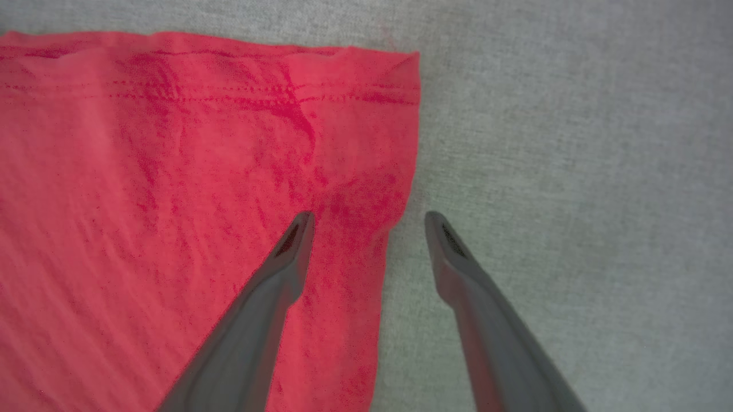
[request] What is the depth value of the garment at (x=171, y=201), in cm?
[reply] The camera is 12.1 cm from the garment at (x=171, y=201).
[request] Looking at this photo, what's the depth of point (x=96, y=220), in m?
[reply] Approximately 0.121 m.
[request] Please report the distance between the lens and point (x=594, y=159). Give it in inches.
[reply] It's about 4.7 in away.
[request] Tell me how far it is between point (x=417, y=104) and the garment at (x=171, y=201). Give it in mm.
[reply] Roughly 114 mm in a straight line.
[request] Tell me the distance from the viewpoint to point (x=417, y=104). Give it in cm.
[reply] Approximately 11.4 cm.
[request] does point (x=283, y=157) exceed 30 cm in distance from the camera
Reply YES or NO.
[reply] NO
